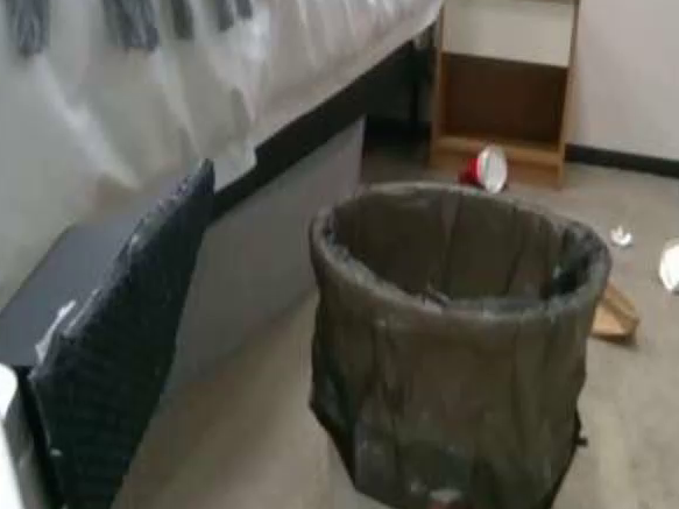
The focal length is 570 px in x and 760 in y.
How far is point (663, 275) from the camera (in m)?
1.12
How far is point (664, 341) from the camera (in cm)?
93.6
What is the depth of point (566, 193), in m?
1.58
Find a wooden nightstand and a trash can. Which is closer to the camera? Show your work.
Wooden nightstand: pixel (509, 35), depth ≈ 153.0 cm
Trash can: pixel (419, 253), depth ≈ 59.3 cm
Compare the depths: 59.3 < 153.0
Closer to the camera: trash can
